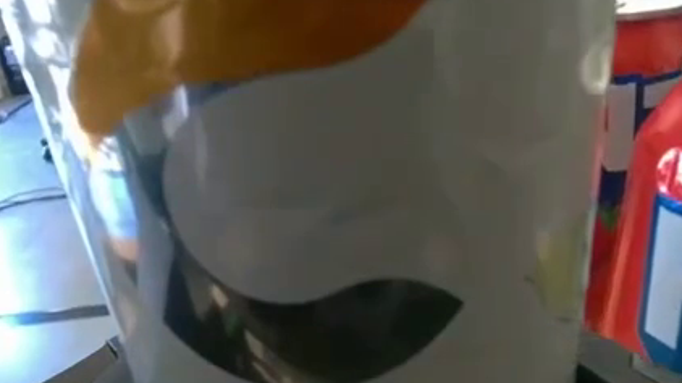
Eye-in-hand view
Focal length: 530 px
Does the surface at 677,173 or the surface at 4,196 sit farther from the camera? the surface at 4,196
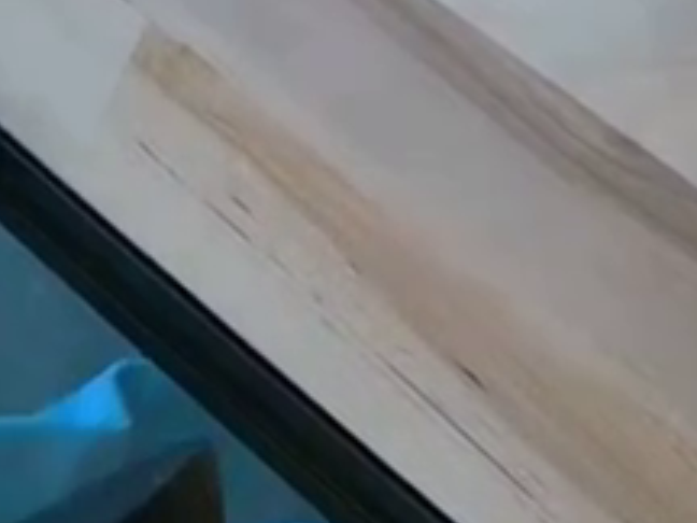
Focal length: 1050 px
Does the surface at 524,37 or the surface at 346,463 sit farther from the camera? the surface at 346,463
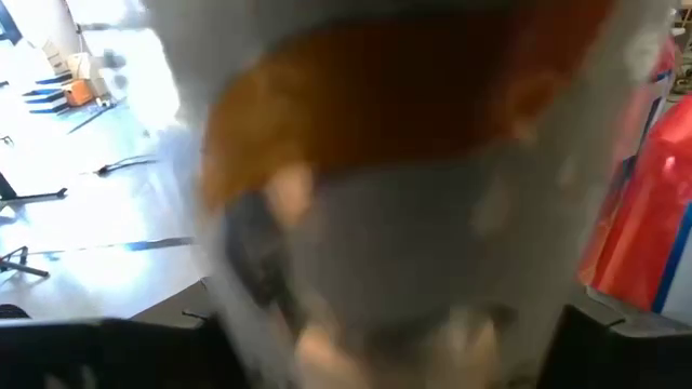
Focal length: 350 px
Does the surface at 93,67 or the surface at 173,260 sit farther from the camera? the surface at 93,67
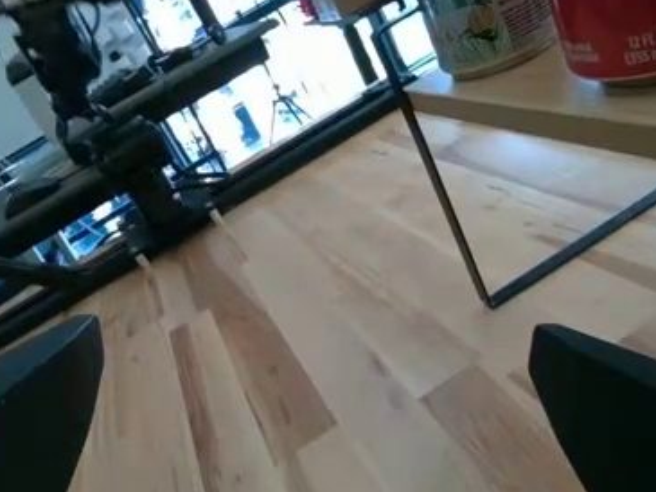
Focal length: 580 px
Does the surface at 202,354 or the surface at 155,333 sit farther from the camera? the surface at 155,333
